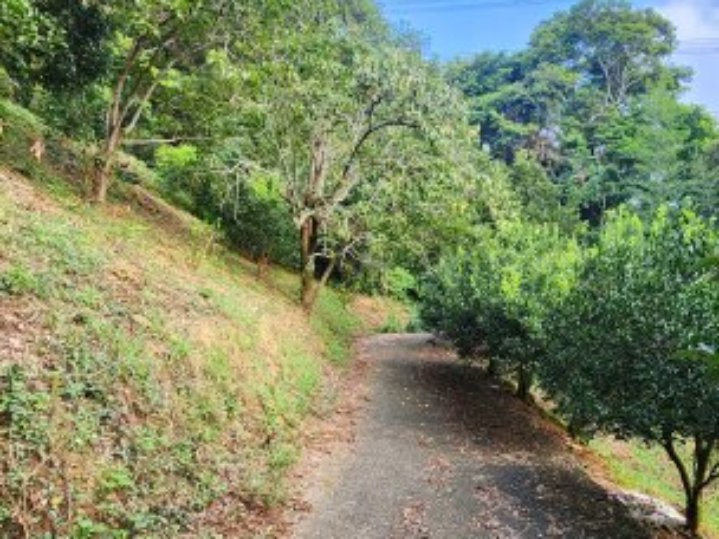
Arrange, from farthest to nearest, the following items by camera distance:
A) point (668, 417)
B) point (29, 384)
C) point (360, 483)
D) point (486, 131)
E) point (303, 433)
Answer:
point (486, 131), point (303, 433), point (360, 483), point (668, 417), point (29, 384)

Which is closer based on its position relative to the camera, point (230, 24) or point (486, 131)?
point (230, 24)

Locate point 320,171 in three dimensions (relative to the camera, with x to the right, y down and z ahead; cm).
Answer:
(-71, -208, 1335)

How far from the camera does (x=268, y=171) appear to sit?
1297 cm

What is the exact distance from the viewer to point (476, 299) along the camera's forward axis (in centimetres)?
1264

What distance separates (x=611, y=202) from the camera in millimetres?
28532

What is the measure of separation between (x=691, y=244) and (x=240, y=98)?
30.2 ft

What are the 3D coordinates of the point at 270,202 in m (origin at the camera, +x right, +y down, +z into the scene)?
(-2.37, -1.78, 17.32)

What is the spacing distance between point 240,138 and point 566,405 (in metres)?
9.39

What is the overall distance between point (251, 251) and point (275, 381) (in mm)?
10871

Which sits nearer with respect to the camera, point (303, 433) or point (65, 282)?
point (65, 282)

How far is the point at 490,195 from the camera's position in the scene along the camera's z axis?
11476mm

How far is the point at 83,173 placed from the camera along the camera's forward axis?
12171mm

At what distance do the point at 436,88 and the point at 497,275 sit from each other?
154 inches

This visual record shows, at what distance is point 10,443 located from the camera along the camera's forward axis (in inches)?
144

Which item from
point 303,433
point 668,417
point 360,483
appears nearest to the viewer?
point 668,417

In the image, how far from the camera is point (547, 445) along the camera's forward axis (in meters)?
9.02

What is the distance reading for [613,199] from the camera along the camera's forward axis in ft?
93.5

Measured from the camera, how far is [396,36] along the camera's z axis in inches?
908

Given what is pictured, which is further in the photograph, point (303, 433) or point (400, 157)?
point (400, 157)

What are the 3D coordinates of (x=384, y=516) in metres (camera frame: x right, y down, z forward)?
(0.29, 2.69, 5.62)

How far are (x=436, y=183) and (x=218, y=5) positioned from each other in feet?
15.3

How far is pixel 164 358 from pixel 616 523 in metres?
5.28
